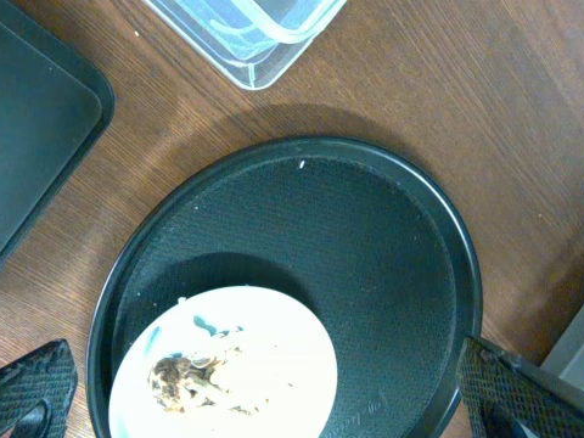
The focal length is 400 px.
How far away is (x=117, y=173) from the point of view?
0.28m

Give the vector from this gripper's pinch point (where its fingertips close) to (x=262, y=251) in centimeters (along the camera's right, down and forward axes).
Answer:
(-1.9, -0.7, 23.4)

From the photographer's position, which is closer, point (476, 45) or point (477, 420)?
point (477, 420)

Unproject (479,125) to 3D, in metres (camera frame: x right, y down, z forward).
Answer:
(0.186, -0.093, 0.401)

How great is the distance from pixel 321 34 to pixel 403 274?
22.9 centimetres

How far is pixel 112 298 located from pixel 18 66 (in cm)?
17.1

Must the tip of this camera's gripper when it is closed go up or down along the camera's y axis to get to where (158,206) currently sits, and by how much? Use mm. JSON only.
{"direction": "up", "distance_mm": 44}

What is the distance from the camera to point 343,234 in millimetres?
355

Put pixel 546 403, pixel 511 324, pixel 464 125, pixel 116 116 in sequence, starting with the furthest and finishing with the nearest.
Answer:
pixel 511 324 → pixel 464 125 → pixel 116 116 → pixel 546 403

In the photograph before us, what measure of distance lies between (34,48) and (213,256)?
19.0 centimetres

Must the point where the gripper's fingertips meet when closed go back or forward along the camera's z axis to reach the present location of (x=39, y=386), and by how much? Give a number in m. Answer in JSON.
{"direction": "back", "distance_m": 0.017}

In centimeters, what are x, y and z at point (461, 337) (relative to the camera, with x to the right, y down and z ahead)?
(17.7, 12.4, 42.1)

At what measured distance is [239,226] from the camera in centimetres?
31.8

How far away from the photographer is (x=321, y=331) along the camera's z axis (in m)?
0.35

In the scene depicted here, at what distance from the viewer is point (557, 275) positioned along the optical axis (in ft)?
1.56

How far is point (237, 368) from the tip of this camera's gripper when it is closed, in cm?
25.2

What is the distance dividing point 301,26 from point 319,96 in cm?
12.6

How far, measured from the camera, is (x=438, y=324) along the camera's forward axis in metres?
0.41

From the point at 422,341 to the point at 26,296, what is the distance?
35.6cm

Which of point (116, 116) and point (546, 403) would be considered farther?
point (116, 116)

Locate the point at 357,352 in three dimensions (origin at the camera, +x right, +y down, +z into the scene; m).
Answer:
(0.061, 0.127, 0.379)

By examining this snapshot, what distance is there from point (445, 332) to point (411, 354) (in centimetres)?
4.4

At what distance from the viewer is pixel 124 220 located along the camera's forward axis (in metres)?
0.29

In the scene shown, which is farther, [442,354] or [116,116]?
[442,354]

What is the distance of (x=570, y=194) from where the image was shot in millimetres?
463

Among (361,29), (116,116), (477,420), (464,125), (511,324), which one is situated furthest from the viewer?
(511,324)

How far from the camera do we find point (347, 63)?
33.8 cm
